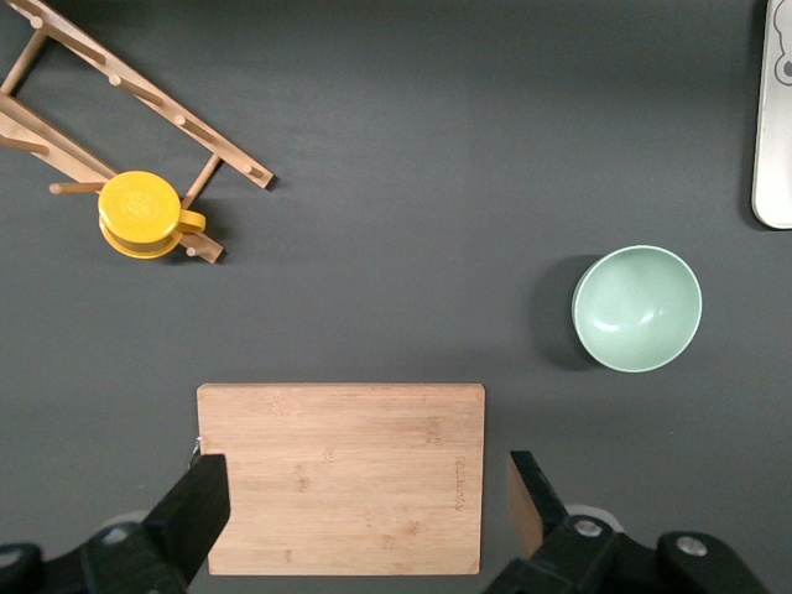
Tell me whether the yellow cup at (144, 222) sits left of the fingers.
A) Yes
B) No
A)
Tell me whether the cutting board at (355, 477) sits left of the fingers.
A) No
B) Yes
B)
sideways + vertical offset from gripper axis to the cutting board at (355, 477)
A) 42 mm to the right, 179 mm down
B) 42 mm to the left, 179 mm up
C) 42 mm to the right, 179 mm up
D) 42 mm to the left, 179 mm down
D)
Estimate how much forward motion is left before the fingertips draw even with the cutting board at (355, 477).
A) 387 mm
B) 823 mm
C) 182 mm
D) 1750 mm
A)
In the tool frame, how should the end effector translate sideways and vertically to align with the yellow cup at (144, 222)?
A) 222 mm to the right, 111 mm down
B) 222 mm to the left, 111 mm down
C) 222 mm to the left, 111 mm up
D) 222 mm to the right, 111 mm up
C)
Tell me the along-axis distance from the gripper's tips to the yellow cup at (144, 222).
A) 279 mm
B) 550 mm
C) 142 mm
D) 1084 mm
A)
